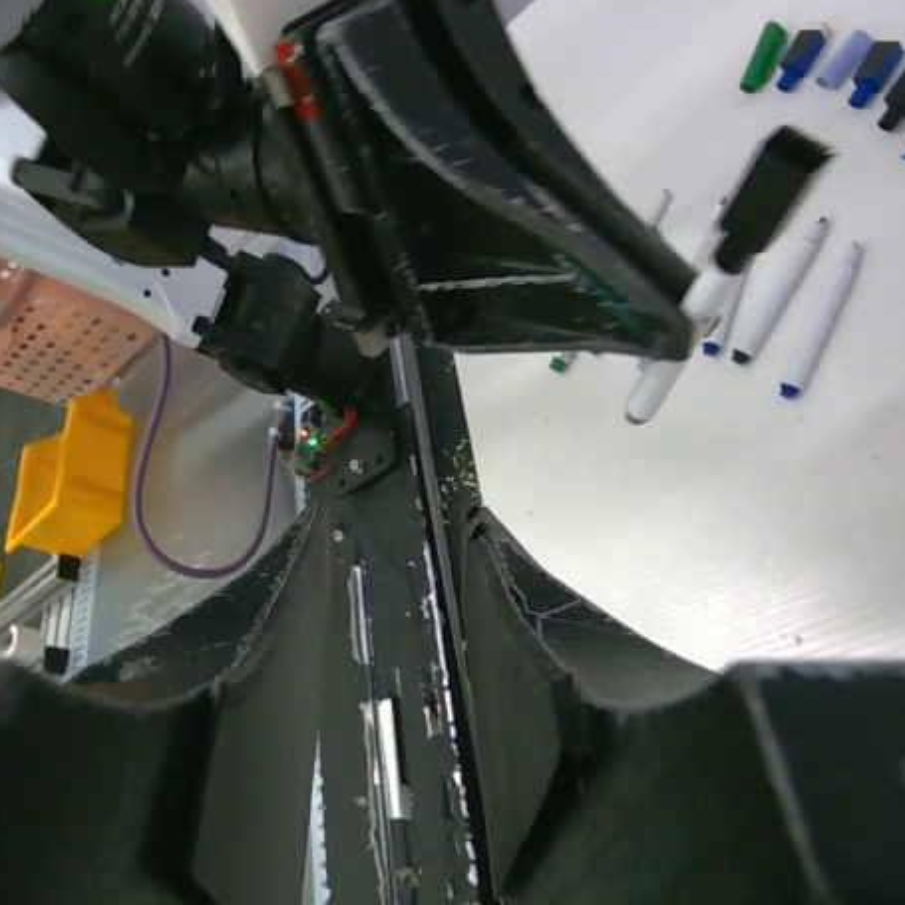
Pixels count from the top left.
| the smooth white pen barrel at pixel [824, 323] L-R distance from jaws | 20.7 centimetres right |
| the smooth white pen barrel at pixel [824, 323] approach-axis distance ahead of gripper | 19.6 centimetres |
